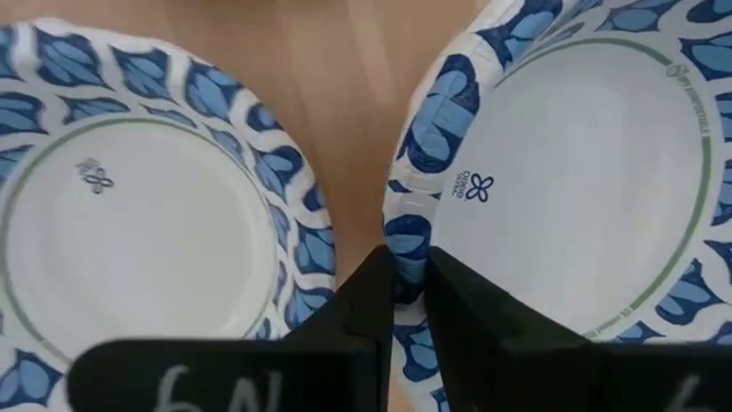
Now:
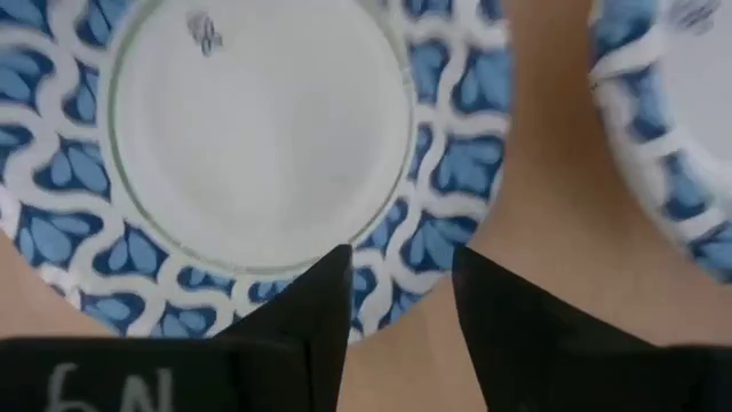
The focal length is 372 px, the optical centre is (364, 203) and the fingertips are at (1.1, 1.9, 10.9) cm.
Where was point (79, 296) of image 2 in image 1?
out of view
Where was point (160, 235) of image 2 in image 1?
[53, 355]
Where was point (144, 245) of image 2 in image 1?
[37, 369]
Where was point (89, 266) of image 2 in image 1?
out of view
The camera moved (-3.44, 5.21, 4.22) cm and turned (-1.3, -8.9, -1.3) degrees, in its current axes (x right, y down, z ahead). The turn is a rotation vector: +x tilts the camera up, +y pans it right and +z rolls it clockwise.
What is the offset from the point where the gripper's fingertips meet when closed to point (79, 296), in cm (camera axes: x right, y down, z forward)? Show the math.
Same point in image 1: out of view, so can't triangulate
Depth ≈ 12.9 cm
Right of the camera = (x - centre x) × depth / focal length = (79 - 364) × 12.9 / 372 = -9.9 cm
Down from the camera = (y - centre y) × depth / focal length = (296 - 203) × 12.9 / 372 = 3.2 cm
Offset = (right, down, depth) - fingertips = (-9.9, 3.2, 12.9) - (1.1, 1.9, 10.9) = (-11.0, 1.3, 2.0) cm
Between the fingers? no
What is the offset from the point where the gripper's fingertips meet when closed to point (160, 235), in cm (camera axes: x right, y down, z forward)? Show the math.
Same point in image 1: (53, 355)
Lens distortion: small
With the camera's turn undone = (53, 355) rotated by (1.3, 8.9, 1.3) degrees = (140, 324)
Disparity in y = 324 - 235 = 89 px
Pixels from centre = 324 - 203 = 121 px
Depth = (focal length × move down - pixels from centre × move ahead) / disparity = (372 × 5.21 - 121 × 4.22) / 89 = (1938.12 - 510.62) / 89 = 1427.5 / 89 = 16.0 cm
Right of the camera = (x - centre x) × depth / focal length = (160 - 364) × 16.0 / 372 = -8.8 cm
Down from the camera = (y - centre y) × depth / focal length = (235 - 203) × 16.0 / 372 = 1.4 cm
Offset = (right, down, depth) - fingertips = (-8.8, 1.4, 16.0) - (1.1, 1.9, 10.9) = (-9.9, -0.5, 5.1) cm
Between the fingers? no
